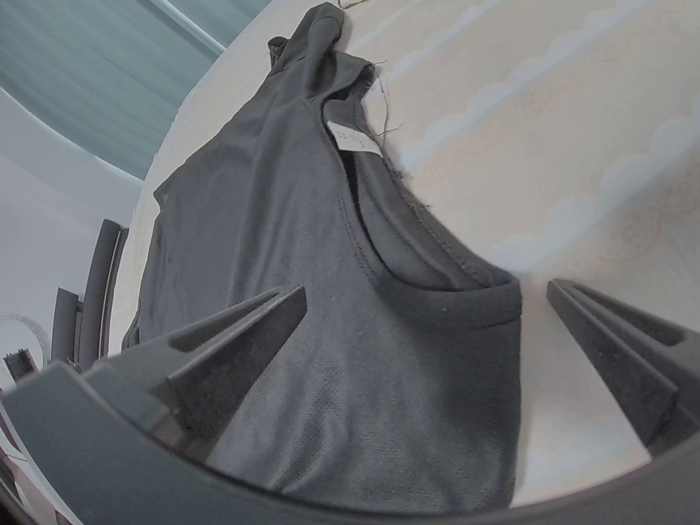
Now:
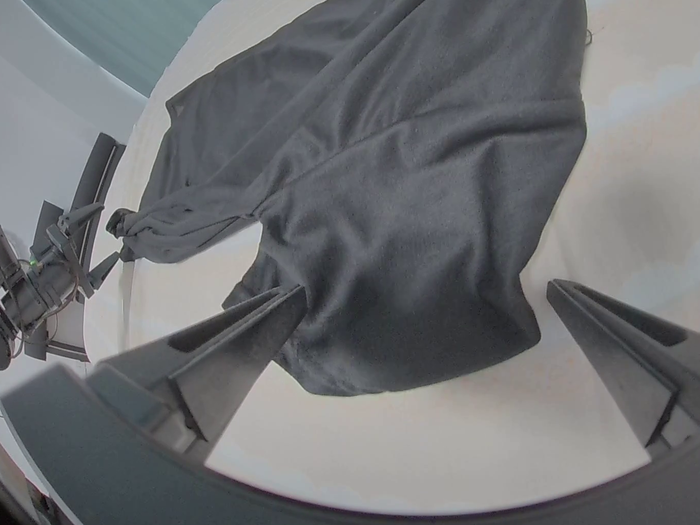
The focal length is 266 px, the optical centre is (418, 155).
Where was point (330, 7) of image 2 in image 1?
[252, 107]
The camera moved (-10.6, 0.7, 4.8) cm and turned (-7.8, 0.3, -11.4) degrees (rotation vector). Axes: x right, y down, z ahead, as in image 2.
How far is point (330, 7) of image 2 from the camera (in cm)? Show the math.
In image 1: (252, 107)
Lens distortion: too large to triangulate
Depth by eye: about 24.3 cm
